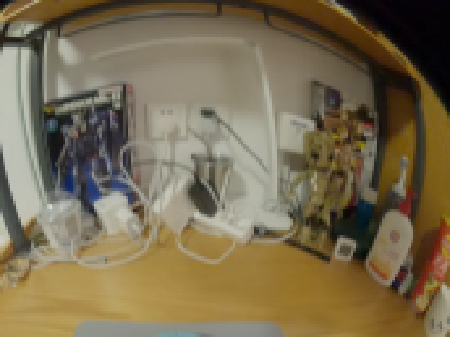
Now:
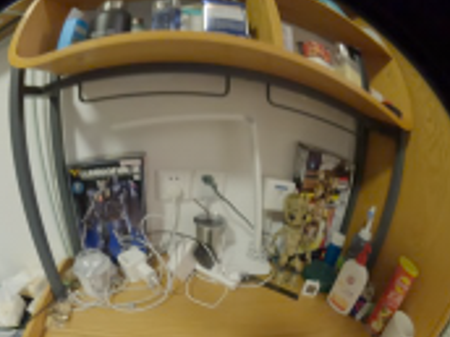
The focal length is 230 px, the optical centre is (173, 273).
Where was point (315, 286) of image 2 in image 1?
[350, 245]
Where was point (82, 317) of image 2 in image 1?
[40, 275]
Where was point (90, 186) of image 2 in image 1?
[64, 122]
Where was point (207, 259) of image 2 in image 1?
[208, 203]
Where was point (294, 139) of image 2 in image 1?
[307, 78]
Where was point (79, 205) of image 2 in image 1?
[53, 146]
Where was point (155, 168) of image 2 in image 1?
[144, 102]
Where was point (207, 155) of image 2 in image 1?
[207, 86]
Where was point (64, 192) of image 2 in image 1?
[39, 137]
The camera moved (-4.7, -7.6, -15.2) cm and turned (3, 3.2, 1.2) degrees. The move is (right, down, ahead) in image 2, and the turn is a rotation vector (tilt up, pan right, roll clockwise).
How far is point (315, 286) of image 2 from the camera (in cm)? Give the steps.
In image 1: (350, 245)
Lens distortion: too large to triangulate
Depth: about 52.4 cm
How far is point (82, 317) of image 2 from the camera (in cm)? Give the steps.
In image 1: (40, 275)
Lens distortion: too large to triangulate
Depth: about 50.4 cm
